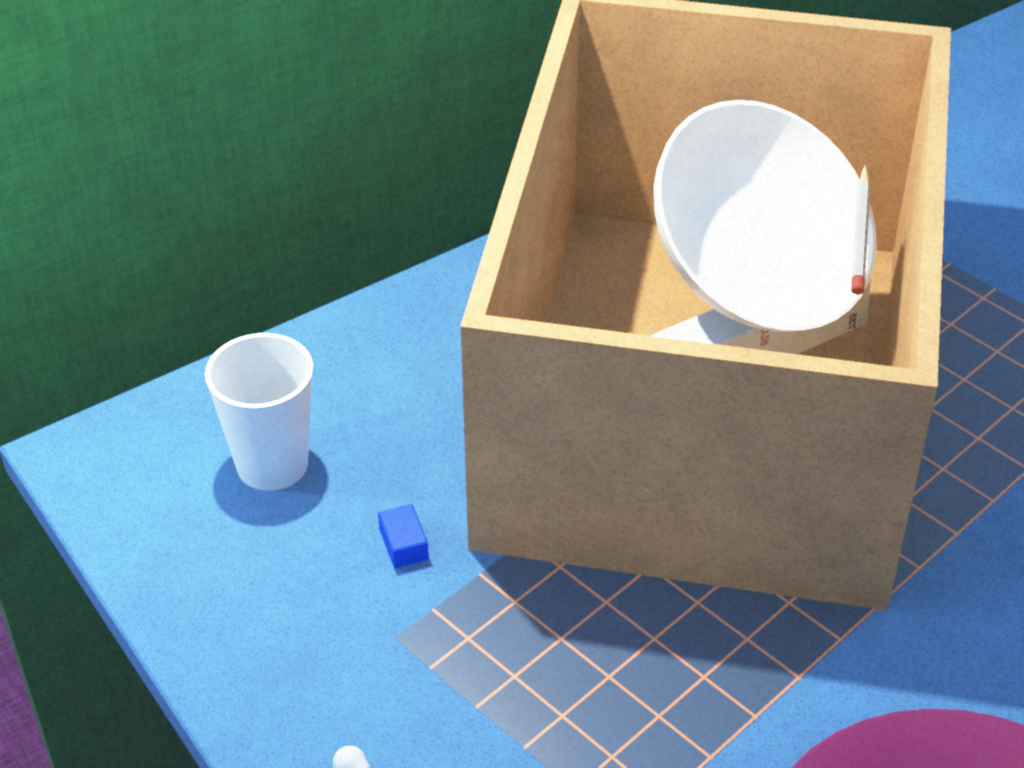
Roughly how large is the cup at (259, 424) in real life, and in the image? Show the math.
True size ≈ 11.5 cm
Opposite edges: (259, 334), (259, 488)
Size in pixels = 488 − 334 = 154 px
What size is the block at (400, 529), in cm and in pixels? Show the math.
True size ≈ 4.3 cm
Opposite edges: (393, 508), (413, 563)
Size in pixels = √((413 − 393)² + (563 − 508)²) = 59 px
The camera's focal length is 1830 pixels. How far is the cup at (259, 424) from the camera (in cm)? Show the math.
Distance from the camera = focal length × true size ÷ size in pixels = 1830 × 11.5 ÷ 154 = 136.7 cm
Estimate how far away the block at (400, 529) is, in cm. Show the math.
Distance from the camera = focal length × true size ÷ size in pixels = 1830 × 4.3 ÷ 59 = 133.4 cm
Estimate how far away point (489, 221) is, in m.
1.77
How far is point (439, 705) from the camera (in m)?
1.22
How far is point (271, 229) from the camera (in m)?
1.61
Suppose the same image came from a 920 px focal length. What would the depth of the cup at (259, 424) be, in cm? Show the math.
Distance from the camera = focal length × true size ÷ size in pixels = 920 × 11.5 ÷ 154 = 68.7 cm
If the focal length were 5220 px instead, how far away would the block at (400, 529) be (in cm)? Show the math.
Distance from the camera = focal length × true size ÷ size in pixels = 5220 × 4.3 ÷ 59 = 380.4 cm
